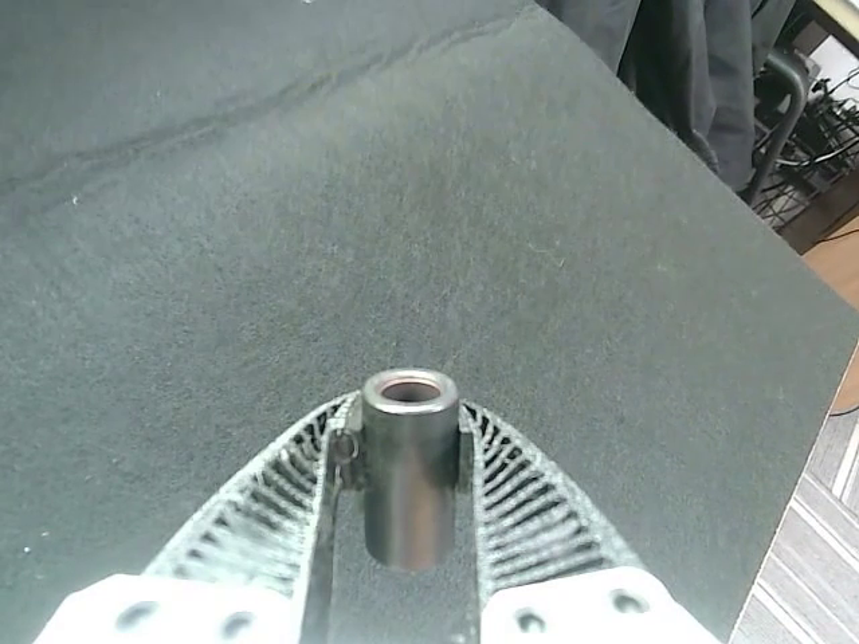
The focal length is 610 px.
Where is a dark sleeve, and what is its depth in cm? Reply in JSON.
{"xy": [410, 470], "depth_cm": 11.7}
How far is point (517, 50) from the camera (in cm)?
40.0
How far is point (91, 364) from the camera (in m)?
0.207
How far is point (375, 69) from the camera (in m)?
0.339
